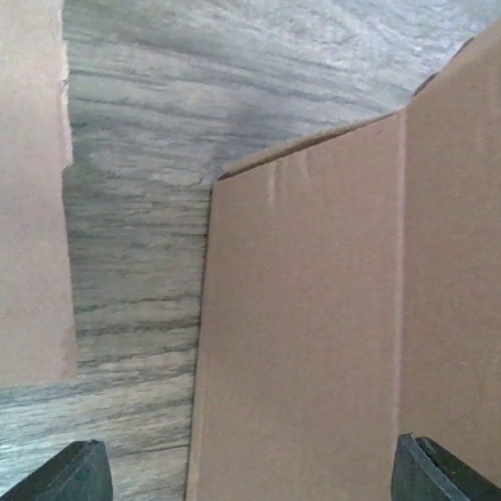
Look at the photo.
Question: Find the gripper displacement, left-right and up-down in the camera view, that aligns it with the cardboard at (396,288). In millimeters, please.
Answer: 37 right; 13 up

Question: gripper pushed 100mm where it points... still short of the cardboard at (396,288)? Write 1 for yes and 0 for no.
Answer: 0

